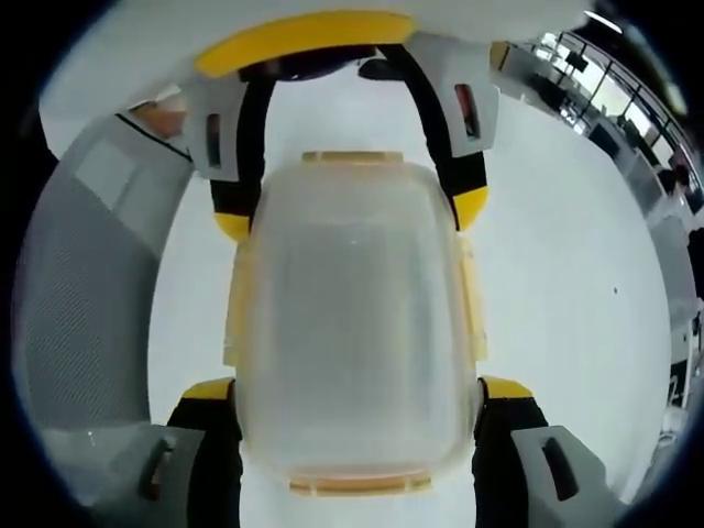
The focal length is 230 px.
Measure the straight-line distance from point 481,273 to point 376,83. Answer in cm. No need to be exact. Just the number.
36

What is the depth value of point 369,167? Answer in cm. No need to be exact. Just the number.
15

Camera-wise, point 409,168 or point 376,83, which is closer?
point 409,168

Find the distance between point 174,381 and the camera. Answer in cm. No need to be exact. Just the number.
14

Can you tell how far point 481,273 is from the camera? Answer in cm. No need to be exact. Just the number.
18

